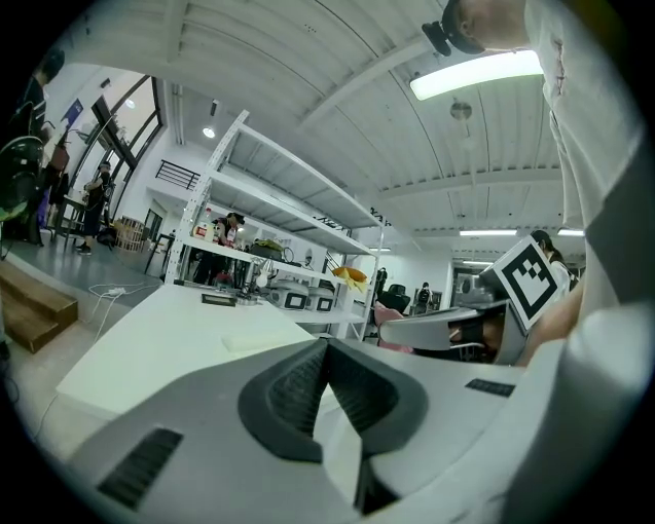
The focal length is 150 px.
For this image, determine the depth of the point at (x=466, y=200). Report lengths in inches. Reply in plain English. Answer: Along the camera's viewing axis, the point at (x=466, y=200) is 87.0in out.
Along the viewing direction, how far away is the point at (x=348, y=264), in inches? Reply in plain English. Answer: From where the picture was taken, the point at (x=348, y=264) is about 91.1in away.
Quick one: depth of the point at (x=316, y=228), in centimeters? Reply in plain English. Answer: In camera coordinates, the point at (x=316, y=228) has a depth of 137.6cm.
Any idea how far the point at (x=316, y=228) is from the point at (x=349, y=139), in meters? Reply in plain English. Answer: Taking depth into account, the point at (x=316, y=228) and the point at (x=349, y=139) are 1.464m apart.
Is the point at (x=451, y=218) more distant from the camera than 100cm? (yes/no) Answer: Yes.
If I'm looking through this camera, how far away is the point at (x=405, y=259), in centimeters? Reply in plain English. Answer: The distance between the lens and the point at (x=405, y=259) is 512.6cm.
